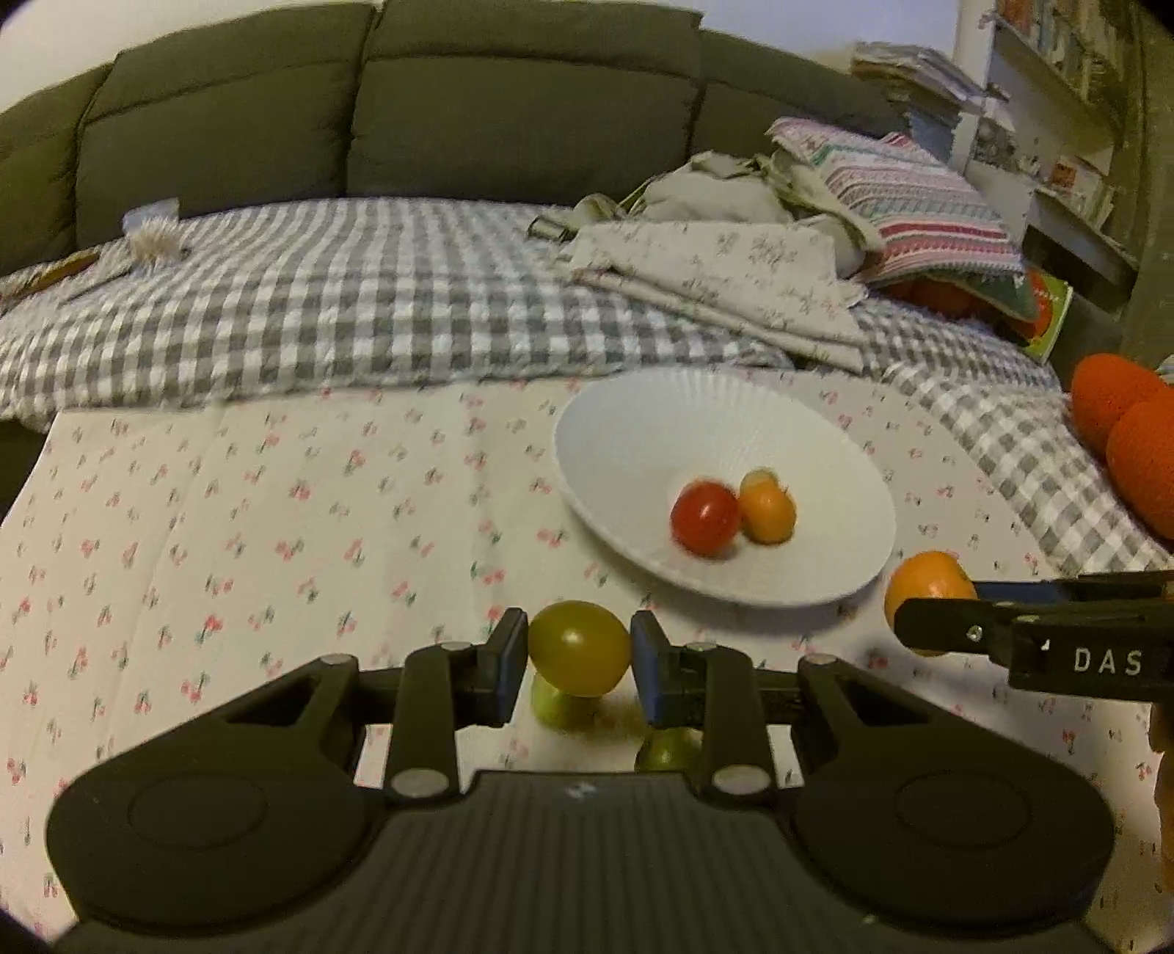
The true width of the red tomato at 703,518 is 1.4 in.
Checking the red tomato at 703,518 against the striped pillow at 935,223, the one with less depth is the red tomato.
In this image, the depth of the grey checked blanket at 1017,435 is roughly 14.6 in.
Measured from the camera, the yellow-green tomato at 580,647 is 5.7 in away.
The depth at the white plate at 633,439 is 13.8 in.
